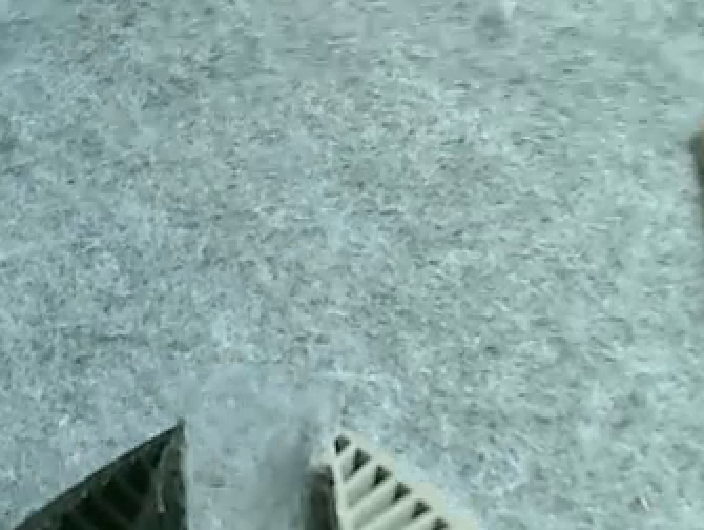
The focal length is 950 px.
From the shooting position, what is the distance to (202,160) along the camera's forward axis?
191 millimetres

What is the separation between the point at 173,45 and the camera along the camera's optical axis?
0.648 feet

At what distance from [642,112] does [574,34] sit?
2.1 centimetres

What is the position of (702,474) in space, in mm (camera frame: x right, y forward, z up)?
(63, 180, -38)

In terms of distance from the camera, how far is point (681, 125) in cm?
20.0

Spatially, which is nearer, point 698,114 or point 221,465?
point 221,465

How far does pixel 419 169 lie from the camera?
0.193 metres

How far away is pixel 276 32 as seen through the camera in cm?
20.0

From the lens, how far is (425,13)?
7.99 inches

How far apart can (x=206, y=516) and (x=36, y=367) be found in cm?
4.4

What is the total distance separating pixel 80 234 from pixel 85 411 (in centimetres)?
3.5

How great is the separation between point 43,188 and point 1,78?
0.026 meters

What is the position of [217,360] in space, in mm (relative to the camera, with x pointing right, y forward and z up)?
(-26, 180, -18)

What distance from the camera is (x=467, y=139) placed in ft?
0.642

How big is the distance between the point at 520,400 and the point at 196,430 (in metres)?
0.061

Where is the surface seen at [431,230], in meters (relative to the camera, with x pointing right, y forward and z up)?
(0.015, 0.190, 0.007)

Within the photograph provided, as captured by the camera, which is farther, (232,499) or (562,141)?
(562,141)

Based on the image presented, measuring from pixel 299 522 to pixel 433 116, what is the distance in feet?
0.278

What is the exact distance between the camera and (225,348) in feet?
0.594

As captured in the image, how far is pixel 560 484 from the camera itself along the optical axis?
17.8 centimetres

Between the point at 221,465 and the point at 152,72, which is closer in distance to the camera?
the point at 221,465
